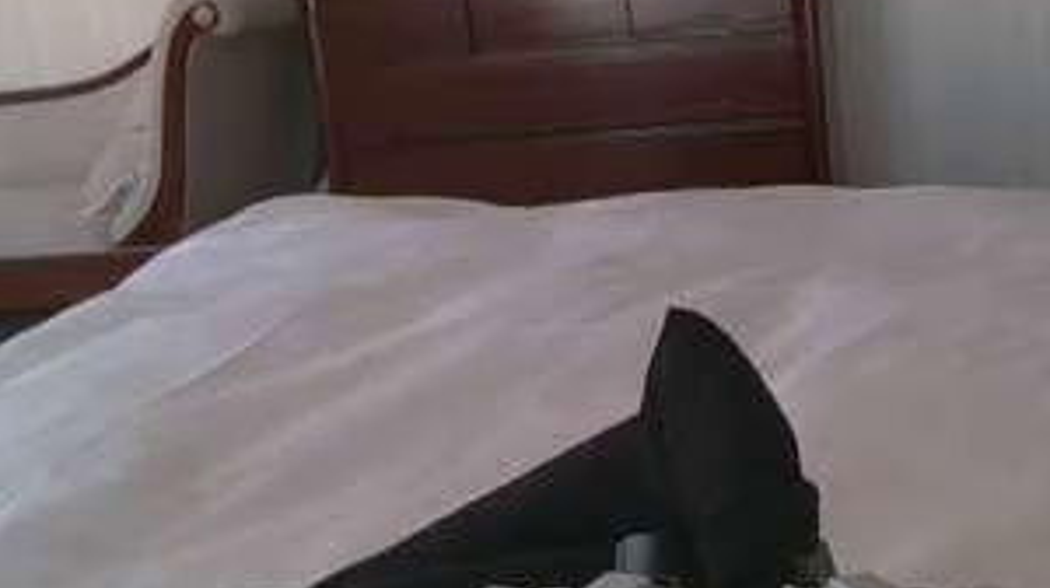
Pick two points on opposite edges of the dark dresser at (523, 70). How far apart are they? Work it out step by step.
Physical size ~ 110.7 cm
Opposite edges: (320, 86), (819, 47)
Apparent size = sqrt((819 - 320)**2 + (86 - 47)**2) = 501 px
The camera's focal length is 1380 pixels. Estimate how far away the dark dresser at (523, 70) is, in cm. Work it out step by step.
Distance from the camera = focal length * physical size / apparent size = 1380 * 110.7 / 501 = 304.9 cm
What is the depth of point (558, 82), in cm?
296.7
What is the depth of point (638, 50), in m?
2.920
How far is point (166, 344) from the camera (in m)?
1.007
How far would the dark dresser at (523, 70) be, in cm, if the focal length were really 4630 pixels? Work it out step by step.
Distance from the camera = focal length * physical size / apparent size = 4630 * 110.7 / 501 = 1023.0 cm
